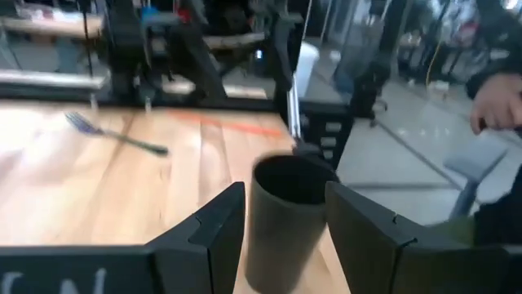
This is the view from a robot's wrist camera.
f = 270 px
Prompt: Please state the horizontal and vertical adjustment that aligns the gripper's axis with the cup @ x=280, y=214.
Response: Right by 3 mm, down by 62 mm.

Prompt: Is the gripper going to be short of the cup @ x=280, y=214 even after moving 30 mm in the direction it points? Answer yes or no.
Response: Yes.

